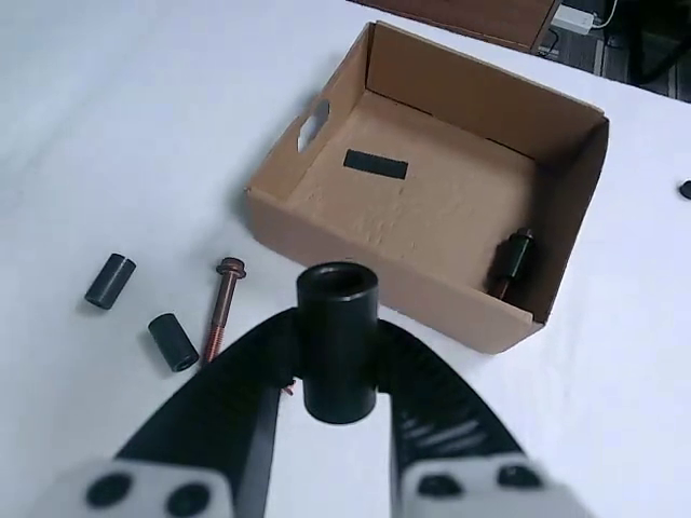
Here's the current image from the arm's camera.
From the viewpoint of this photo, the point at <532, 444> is 309 millimetres away.
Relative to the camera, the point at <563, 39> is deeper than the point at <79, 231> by 1744 millimetres.
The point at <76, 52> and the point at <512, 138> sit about 390 millimetres from each other.
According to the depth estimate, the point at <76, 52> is 432 millimetres from the camera.
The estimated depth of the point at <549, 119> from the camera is 384 millimetres.
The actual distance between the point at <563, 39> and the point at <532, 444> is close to 2214 millimetres.
